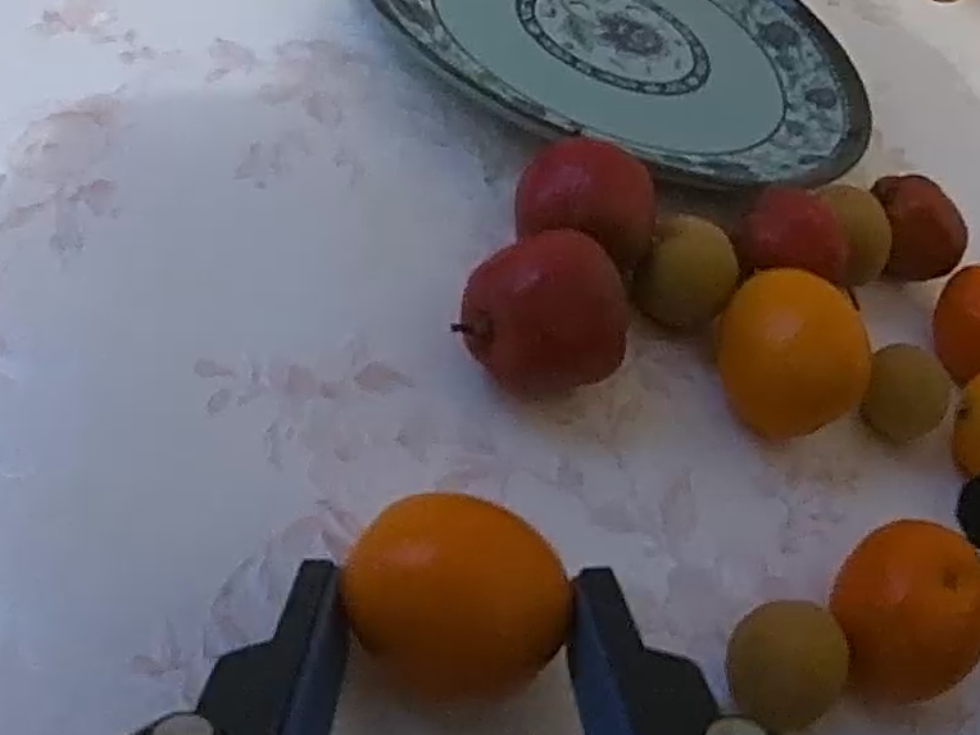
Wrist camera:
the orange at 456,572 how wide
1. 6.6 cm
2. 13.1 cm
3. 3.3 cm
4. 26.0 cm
3. 3.3 cm
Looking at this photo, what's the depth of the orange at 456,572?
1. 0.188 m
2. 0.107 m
2. 0.107 m
